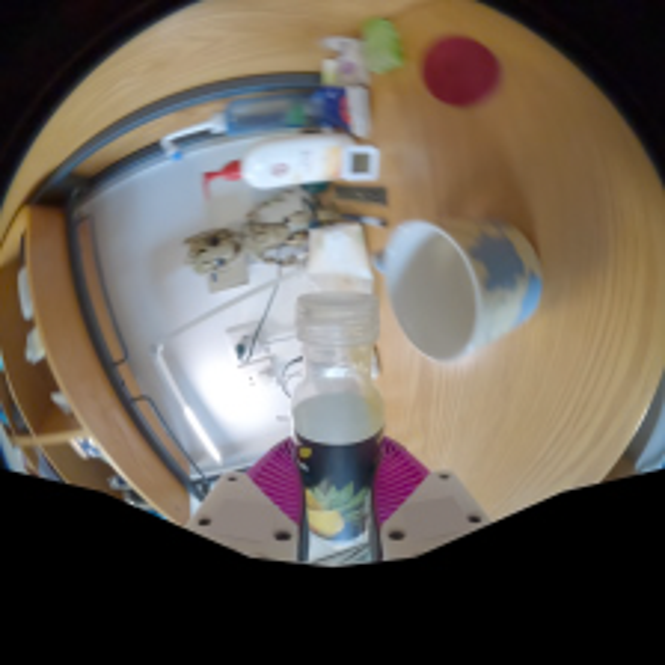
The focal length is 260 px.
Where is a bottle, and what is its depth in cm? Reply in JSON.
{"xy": [336, 411], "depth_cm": 9.9}
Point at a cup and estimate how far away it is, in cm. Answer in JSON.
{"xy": [455, 286], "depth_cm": 16.4}
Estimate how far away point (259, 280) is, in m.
0.52
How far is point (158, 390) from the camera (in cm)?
52.8
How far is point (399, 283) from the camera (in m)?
0.18
